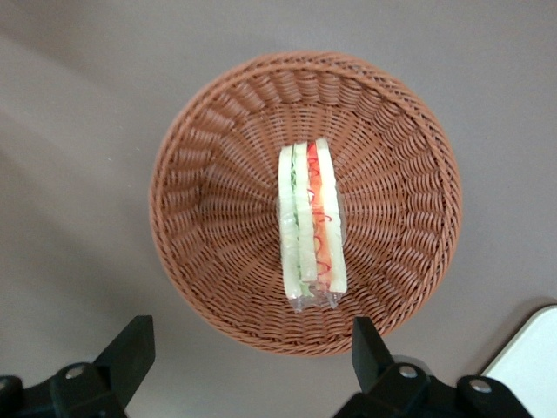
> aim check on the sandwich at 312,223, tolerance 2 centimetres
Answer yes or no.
No
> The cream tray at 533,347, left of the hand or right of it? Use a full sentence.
Relative to my fingers, the cream tray at 533,347 is on my right.
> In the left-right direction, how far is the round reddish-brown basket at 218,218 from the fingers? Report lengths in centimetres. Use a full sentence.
The left/right displacement of the round reddish-brown basket at 218,218 relative to the tool tip is 5.5 centimetres to the left.
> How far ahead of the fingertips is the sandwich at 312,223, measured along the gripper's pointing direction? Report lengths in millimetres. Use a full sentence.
Projected onto the approach axis, the distance from the fingertips to the sandwich at 312,223 comes to 118 millimetres.
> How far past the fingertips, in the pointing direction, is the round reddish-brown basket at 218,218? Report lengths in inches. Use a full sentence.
The approach depth from the fingertips to the round reddish-brown basket at 218,218 is about 8.3 inches.
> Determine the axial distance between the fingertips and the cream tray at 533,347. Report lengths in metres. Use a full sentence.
The remaining forward travel before the fingers are even with the cream tray at 533,347 is 0.192 metres.
